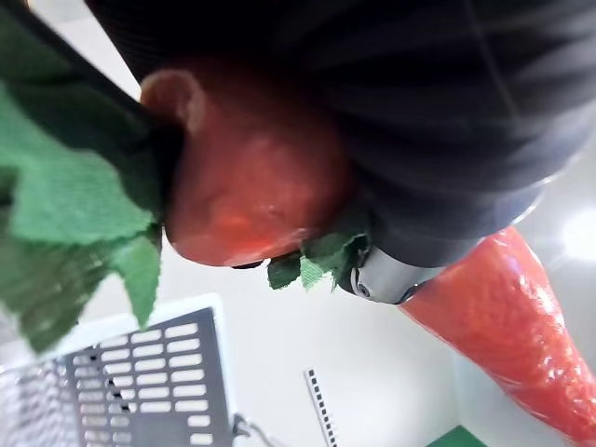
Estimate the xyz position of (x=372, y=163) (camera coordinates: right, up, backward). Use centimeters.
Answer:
(1.6, 1.6, -6.4)

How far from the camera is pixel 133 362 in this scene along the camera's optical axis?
0.289 metres

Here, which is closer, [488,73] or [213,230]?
[488,73]

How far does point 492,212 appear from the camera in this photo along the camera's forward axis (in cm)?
7.0

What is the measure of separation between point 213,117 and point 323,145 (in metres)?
0.029

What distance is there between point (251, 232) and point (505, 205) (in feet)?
0.226

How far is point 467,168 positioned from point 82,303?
11.8 centimetres

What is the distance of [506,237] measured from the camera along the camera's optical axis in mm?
114

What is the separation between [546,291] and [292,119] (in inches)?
5.01

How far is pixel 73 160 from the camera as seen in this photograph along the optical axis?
77 mm

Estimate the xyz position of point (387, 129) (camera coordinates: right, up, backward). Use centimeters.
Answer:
(1.8, 2.2, -6.0)

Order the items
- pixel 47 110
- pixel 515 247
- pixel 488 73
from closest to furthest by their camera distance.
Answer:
pixel 488 73
pixel 47 110
pixel 515 247

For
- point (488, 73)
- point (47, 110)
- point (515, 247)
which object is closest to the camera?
point (488, 73)

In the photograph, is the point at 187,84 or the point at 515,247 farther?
the point at 515,247

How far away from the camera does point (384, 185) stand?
0.219 feet

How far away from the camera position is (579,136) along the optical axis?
5.1 cm

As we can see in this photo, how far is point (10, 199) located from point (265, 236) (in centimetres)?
6.4

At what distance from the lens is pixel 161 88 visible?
73mm

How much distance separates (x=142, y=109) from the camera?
68mm

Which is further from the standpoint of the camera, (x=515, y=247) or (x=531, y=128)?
(x=515, y=247)

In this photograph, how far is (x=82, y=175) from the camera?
7.8 centimetres

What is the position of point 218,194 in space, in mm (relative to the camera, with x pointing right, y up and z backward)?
(-27, 12, -86)
